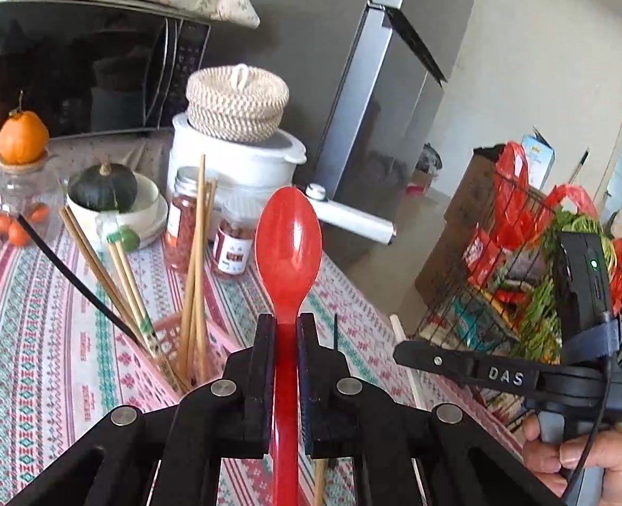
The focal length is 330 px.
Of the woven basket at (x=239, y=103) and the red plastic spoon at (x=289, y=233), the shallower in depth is the red plastic spoon.
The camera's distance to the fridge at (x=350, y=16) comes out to 22.4 inches.
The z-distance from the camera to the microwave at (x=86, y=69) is 15.3 inches.
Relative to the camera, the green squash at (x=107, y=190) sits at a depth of 15.4 inches.
